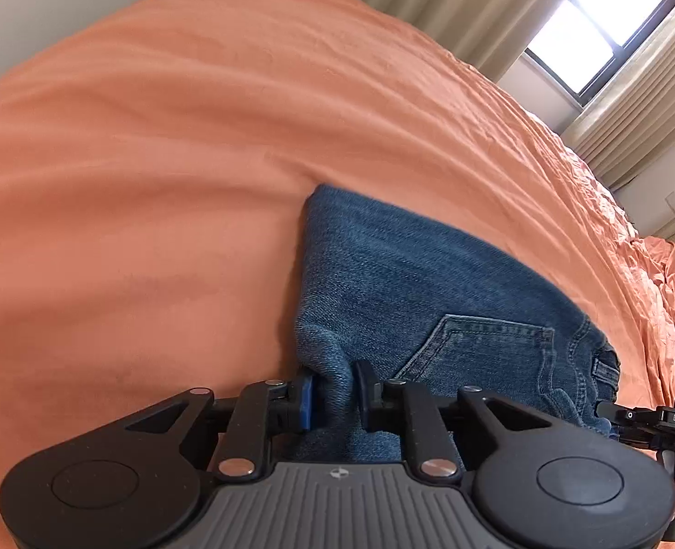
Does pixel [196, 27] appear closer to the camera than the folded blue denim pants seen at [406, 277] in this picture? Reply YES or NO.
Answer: NO
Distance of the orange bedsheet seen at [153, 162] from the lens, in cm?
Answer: 15.3
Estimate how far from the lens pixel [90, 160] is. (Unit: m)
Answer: 0.136
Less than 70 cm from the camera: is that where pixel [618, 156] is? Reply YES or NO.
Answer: NO
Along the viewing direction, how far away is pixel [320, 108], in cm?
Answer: 24.1
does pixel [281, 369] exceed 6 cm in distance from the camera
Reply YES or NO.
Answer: YES
